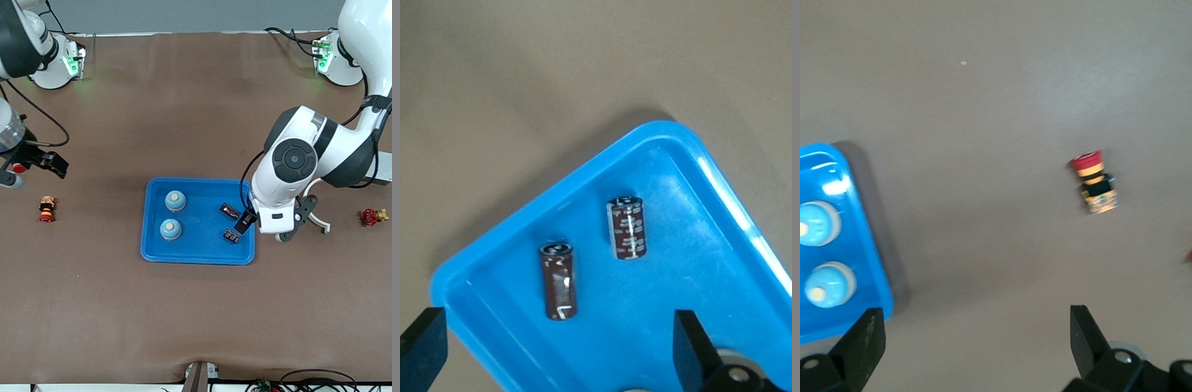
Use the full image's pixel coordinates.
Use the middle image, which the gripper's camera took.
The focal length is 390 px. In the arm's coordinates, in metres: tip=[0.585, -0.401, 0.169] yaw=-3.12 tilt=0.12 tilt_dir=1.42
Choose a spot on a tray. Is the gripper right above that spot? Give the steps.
Tray: pixel (710, 270)
Where the gripper would land: (576, 214)
Gap right in the picture ≈ 0.119 m
Gap up in the picture ≈ -0.054 m
Picture right, in the arm's axes = (cos(yaw), sin(yaw)) = (cos(-3.12), sin(-3.12)) = (-1.000, -0.022)
Picture up, in the arm's axes = (-sin(yaw), cos(yaw)) = (0.022, -1.000)
Move = gap right × picture right + gap up × picture up = 0.119 × (-1.000, -0.022) + (-0.054) × (0.022, -1.000) = (-0.120, 0.051) m
Target = tip + move = (0.585, -0.401) + (-0.120, 0.051) = (0.465, -0.350) m
Distance to move = √((-0.120)² + 0.051²) = 0.130 m
Lined up (within 0.02 m)? 0.130 ≥ 0.02, so no
